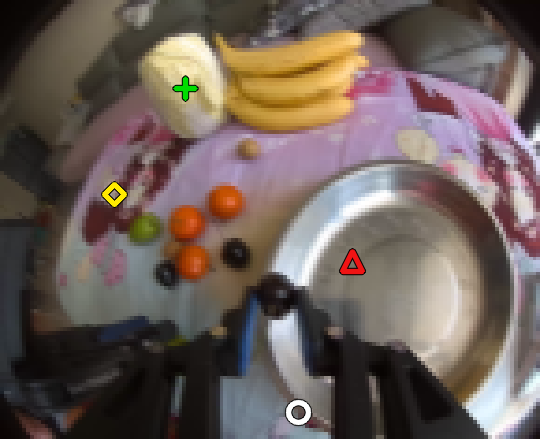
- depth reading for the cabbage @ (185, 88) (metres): 0.176
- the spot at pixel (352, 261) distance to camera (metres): 0.166
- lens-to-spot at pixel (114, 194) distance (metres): 0.314
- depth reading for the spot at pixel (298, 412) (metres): 0.107
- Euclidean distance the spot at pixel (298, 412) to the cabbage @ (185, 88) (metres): 0.325
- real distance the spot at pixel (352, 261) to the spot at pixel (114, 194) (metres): 0.422
